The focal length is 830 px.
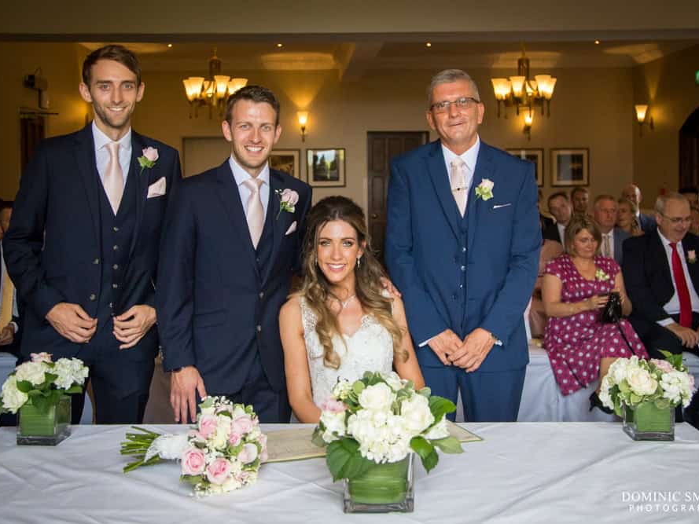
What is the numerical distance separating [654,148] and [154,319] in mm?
11677

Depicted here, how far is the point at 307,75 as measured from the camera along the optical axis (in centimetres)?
1397

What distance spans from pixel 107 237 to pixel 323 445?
1.38 metres

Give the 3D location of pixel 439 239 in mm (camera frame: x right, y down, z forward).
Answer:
(352, -89, 3242)

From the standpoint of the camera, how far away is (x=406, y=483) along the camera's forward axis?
187 cm

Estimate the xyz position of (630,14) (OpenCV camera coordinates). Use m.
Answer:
(2.70, -2.37, 7.98)

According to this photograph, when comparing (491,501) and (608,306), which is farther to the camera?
(608,306)

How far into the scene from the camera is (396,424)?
1.80 metres

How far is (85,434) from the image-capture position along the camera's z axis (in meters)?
2.50

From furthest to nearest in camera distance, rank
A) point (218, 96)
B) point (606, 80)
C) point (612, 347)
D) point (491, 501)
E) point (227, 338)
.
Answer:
point (606, 80) > point (218, 96) > point (612, 347) > point (227, 338) > point (491, 501)

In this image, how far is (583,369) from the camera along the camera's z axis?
5190 millimetres

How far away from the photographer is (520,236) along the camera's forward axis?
10.7 ft

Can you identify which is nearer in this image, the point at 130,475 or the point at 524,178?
the point at 130,475

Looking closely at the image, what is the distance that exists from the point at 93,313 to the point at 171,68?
11.7 meters

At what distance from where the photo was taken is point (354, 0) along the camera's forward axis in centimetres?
788

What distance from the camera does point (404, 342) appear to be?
313cm

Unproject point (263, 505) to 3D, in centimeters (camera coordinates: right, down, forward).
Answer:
(-20, 57, 193)

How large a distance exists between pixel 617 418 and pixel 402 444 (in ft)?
12.1

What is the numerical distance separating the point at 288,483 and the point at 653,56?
41.1 ft

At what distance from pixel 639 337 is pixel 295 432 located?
3864 mm

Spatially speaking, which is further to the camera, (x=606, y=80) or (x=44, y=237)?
(x=606, y=80)

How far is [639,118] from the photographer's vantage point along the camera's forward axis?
533 inches

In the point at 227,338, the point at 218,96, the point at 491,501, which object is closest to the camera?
the point at 491,501
